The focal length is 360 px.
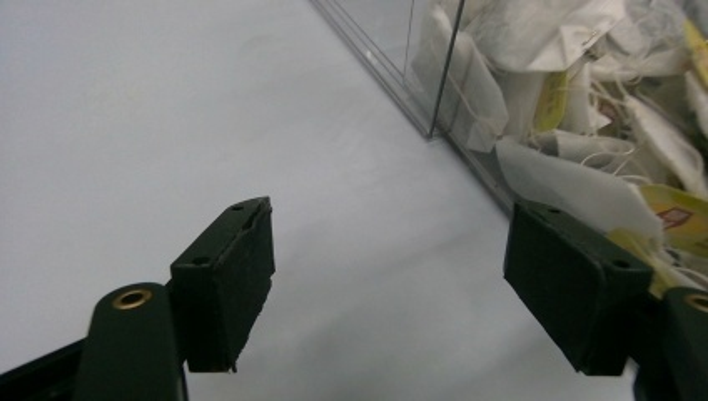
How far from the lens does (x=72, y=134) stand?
7.17 inches

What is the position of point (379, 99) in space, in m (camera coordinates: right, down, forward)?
(0.014, -0.055, 0.197)

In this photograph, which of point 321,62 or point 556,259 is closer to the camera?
point 556,259

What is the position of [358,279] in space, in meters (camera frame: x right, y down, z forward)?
(0.001, 0.030, 0.138)

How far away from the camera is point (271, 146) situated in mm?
177

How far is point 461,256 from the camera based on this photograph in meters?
0.144

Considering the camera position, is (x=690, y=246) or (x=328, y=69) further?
(x=328, y=69)

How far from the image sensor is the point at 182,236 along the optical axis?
0.149m

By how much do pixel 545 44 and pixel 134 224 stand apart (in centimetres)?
17.2

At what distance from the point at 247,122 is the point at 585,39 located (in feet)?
0.486

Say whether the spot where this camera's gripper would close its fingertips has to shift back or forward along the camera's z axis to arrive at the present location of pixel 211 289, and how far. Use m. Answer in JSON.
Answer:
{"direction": "back", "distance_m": 0.049}

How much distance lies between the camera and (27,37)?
23.2 centimetres

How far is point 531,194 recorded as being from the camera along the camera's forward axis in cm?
13.4

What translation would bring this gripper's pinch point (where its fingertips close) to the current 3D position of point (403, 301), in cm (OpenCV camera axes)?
(0.8, 3.0, 2.0)

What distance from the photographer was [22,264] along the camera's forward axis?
0.464ft

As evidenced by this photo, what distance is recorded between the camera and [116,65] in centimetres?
21.5

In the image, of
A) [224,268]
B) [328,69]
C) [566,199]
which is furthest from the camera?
[328,69]

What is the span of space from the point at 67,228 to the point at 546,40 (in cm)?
19.9

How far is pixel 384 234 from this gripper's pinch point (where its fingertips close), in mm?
37

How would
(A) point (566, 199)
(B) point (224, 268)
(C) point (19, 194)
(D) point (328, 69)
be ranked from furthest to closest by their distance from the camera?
(D) point (328, 69), (C) point (19, 194), (A) point (566, 199), (B) point (224, 268)

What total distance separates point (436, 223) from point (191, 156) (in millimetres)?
119

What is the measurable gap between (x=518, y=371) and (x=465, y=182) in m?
0.079

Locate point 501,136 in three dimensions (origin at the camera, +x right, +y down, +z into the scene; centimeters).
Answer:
(5.7, -2.5, 14.0)

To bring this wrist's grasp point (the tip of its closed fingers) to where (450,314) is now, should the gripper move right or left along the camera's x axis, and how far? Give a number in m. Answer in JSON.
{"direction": "right", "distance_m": 0.025}

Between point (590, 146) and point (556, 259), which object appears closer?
point (556, 259)

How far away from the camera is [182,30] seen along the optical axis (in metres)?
0.236

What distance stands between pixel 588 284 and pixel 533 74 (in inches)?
3.35
